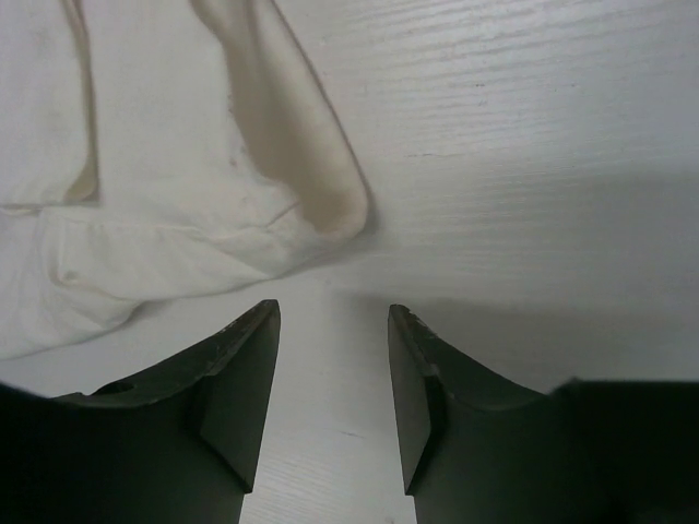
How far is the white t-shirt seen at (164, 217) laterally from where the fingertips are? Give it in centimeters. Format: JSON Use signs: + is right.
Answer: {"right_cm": -8.2}
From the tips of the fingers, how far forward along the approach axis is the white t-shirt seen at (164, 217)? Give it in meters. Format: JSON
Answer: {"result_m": 0.064}
